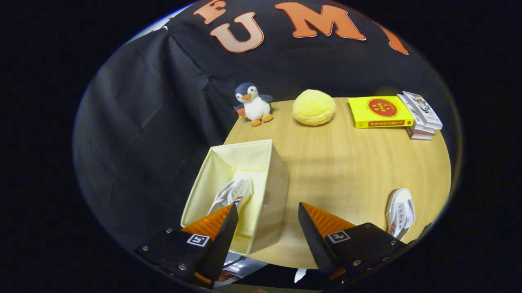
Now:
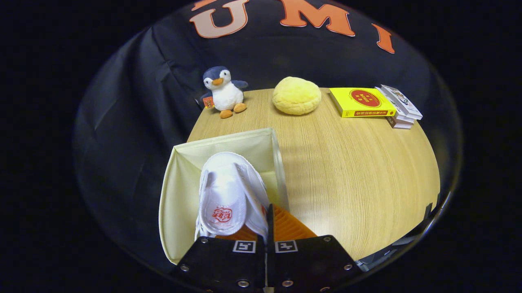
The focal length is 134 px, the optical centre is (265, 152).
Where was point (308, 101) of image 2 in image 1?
[320, 113]
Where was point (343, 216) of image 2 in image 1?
hidden
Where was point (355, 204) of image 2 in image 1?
[345, 212]
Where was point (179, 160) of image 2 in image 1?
[214, 157]
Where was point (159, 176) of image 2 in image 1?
[198, 168]
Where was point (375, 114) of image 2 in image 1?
[391, 124]
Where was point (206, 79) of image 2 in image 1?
[237, 95]
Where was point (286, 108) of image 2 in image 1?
[302, 120]
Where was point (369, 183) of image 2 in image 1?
[367, 194]
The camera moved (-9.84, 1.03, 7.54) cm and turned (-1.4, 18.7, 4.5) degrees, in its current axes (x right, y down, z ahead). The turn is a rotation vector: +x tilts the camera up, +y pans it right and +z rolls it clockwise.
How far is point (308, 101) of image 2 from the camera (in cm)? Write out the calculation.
Same point in image 1: (320, 113)
Lens distortion: too large to triangulate
Depth by eye ≈ 37.3 cm
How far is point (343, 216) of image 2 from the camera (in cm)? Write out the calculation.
Same point in image 1: hidden, so can't triangulate
Depth by eye ≈ 24.7 cm
